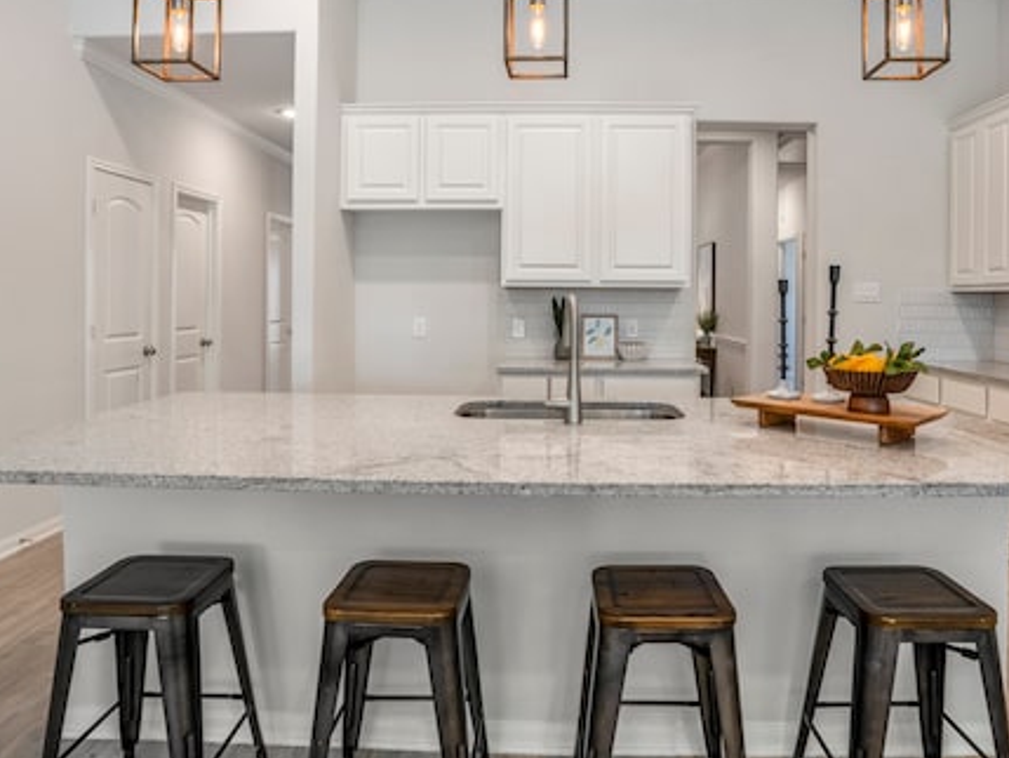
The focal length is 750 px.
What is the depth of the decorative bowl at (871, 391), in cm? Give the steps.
Edges: (824, 373), (918, 376)
Actual size ≈ 24.6 cm
Size in the image = √((918 - 824)² + (376 - 373)²) = 94 px
Depth = focal length × actual size / size in the image = 750 × 24.6 / 94 = 196.3 cm
